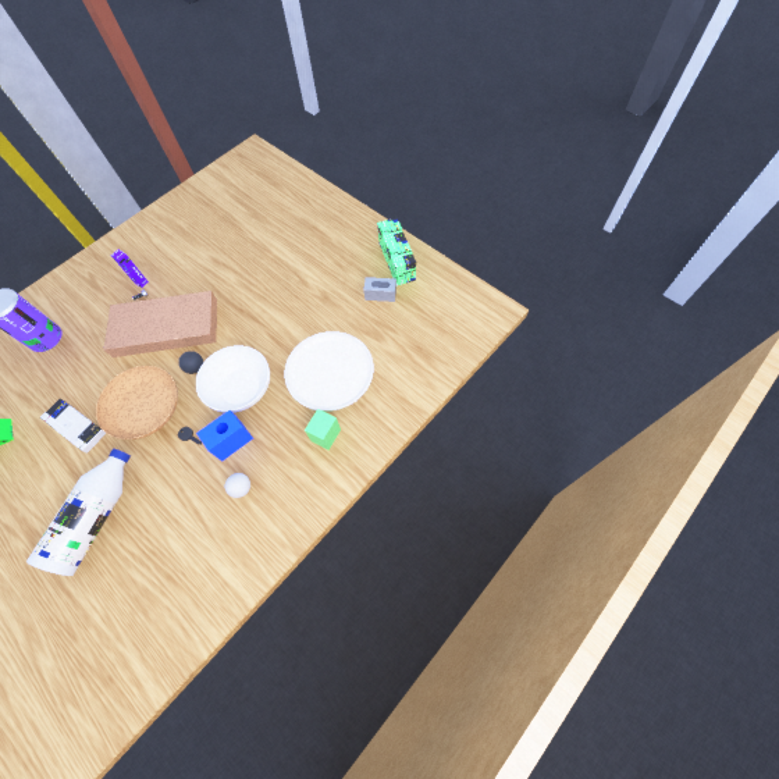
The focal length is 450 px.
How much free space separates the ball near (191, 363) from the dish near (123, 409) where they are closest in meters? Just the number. 0.02
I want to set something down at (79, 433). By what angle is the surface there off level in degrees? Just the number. 0
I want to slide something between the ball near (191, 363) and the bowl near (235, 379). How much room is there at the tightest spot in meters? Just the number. 0.02
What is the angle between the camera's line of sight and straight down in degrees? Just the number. 26
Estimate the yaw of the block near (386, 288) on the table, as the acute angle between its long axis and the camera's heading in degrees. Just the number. 79
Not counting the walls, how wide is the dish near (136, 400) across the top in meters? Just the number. 0.14
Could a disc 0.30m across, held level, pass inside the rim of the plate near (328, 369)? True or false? False.
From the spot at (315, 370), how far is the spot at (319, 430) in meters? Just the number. 0.15
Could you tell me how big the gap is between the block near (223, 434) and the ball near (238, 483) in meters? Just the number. 0.04
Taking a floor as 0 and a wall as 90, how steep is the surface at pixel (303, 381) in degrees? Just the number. 0
